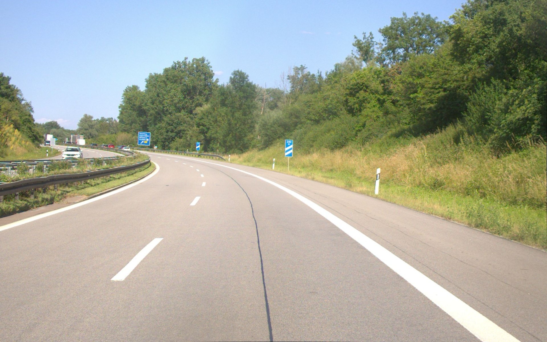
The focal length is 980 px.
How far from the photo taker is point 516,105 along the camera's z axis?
4064 centimetres

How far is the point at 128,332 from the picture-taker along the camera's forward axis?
8.48 metres

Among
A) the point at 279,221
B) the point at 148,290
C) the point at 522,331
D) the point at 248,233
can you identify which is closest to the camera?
the point at 522,331

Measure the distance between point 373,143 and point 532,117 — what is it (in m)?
36.9

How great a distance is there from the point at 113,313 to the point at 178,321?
766mm

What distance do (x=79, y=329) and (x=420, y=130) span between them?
5747cm

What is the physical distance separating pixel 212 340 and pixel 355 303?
2.30 metres

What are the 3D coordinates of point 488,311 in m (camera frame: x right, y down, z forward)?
(2.12, 1.40, 9.54)

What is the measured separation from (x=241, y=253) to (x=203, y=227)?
215 inches

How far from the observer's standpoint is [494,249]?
1584cm

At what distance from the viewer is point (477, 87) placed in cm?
5794

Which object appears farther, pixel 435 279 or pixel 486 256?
pixel 486 256

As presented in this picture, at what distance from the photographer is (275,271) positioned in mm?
12811

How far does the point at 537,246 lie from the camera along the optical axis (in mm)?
16779

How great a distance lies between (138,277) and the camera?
12286 mm

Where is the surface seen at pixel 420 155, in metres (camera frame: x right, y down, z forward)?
(7.92, -0.65, 51.84)

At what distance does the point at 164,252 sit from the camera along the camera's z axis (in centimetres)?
1510

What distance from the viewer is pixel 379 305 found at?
10.0 metres

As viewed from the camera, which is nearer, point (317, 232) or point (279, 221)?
point (317, 232)

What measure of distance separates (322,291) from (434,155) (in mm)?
39400

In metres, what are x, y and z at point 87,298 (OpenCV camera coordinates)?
(-1.98, 1.40, 10.51)

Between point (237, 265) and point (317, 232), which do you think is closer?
point (237, 265)

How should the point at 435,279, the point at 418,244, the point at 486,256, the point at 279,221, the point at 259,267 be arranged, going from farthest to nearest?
the point at 279,221 > the point at 418,244 > the point at 486,256 > the point at 259,267 > the point at 435,279
